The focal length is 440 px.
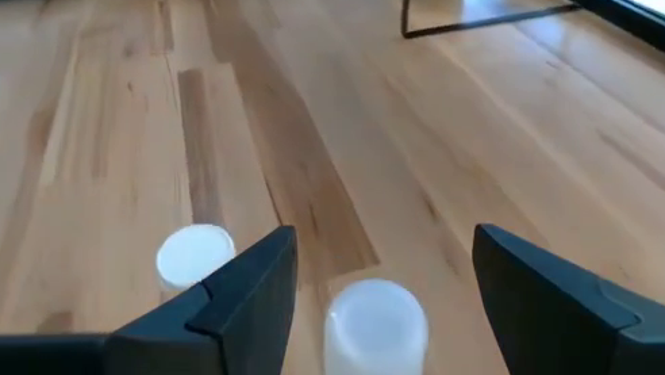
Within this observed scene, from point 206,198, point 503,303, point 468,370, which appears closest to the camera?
point 503,303

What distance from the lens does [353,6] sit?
1.468 feet

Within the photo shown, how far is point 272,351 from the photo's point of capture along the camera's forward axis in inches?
3.29

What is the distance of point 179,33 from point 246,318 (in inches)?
15.80

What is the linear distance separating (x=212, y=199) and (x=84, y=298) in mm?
80

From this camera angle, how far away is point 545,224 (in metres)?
0.238

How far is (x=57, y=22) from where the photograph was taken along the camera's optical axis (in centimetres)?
43.1

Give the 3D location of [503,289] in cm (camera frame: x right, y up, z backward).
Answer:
(3.5, -2.1, -8.9)

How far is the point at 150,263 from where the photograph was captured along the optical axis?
0.744ft

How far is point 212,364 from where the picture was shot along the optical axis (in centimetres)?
5.7

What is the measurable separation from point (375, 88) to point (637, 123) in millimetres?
190

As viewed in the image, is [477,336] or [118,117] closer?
[477,336]

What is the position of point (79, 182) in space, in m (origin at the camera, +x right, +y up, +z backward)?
(-0.153, 0.004, -0.269)

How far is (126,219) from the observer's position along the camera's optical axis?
247 millimetres

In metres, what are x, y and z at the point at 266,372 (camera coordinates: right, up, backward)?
(-0.012, -0.034, -0.081)

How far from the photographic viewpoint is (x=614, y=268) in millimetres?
217

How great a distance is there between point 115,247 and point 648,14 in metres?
0.477

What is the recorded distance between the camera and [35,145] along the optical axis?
11.58 inches

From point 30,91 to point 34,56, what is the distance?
0.060 m

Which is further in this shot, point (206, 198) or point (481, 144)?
point (481, 144)

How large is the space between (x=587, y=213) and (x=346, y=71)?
20.6 centimetres

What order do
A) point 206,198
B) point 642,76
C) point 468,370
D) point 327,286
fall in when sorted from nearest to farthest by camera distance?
1. point 468,370
2. point 327,286
3. point 206,198
4. point 642,76
